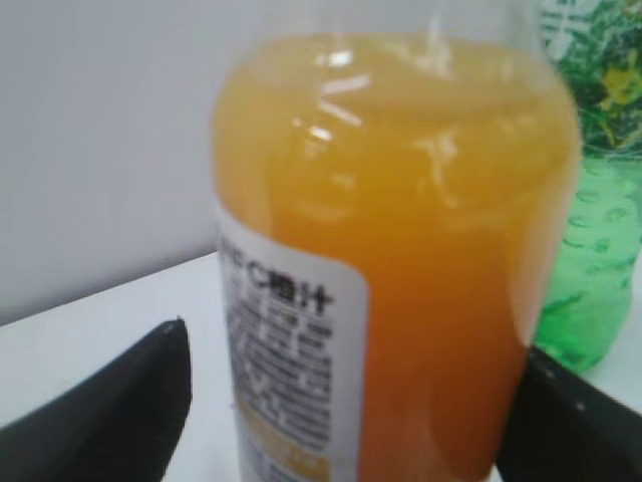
The distance separating the bottle near x=594, y=35 from the fingertips is 11.1 cm.
